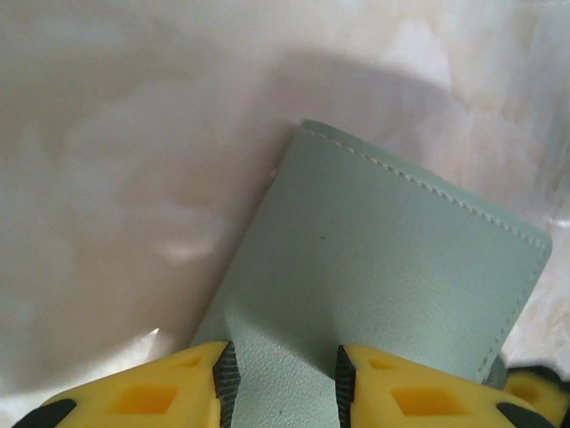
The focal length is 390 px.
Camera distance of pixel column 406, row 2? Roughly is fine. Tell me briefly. The camera is separated from pixel column 406, row 2 by 10 cm.
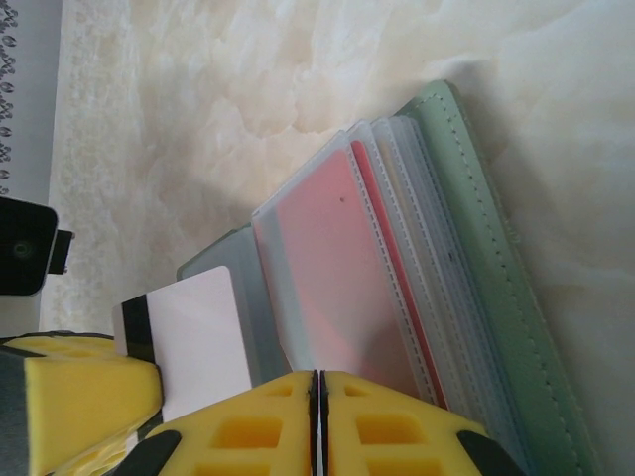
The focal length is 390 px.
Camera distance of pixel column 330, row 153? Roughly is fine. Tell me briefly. The camera is separated from pixel column 330, row 153 by 10 cm.
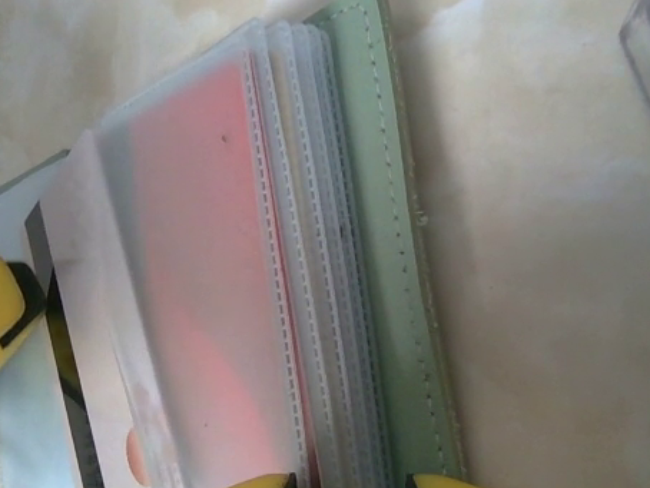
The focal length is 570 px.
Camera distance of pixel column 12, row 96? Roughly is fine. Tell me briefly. The camera is separated from pixel column 12, row 96 by 19 cm.
